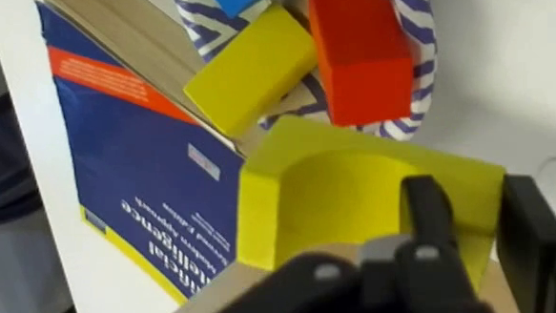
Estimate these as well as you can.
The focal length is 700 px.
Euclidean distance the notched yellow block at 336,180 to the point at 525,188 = 5 cm.
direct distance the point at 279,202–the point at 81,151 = 39 cm.
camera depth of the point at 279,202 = 17 cm.
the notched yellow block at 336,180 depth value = 18 cm.
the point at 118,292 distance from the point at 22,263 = 71 cm.
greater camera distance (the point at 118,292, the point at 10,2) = The point at 118,292.
